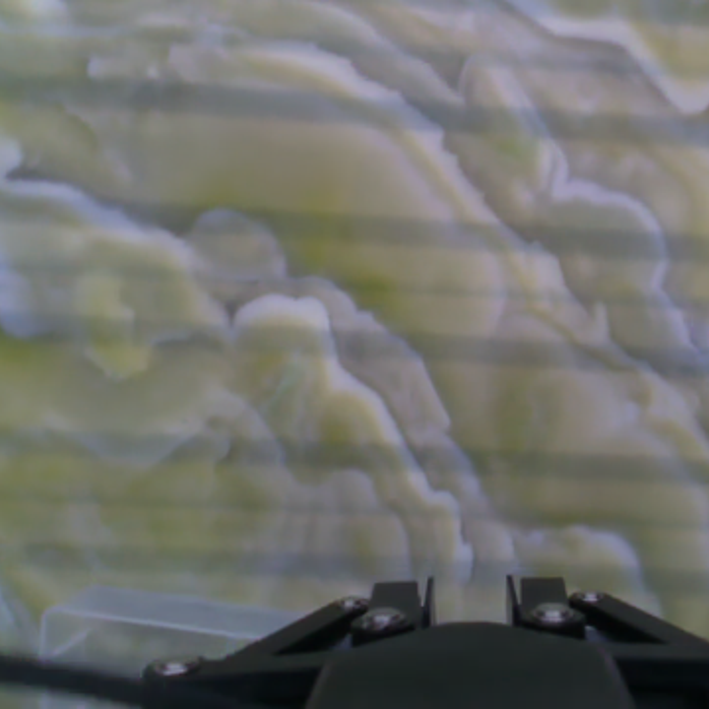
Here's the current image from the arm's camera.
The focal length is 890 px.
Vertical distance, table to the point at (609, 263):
0mm
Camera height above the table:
307mm
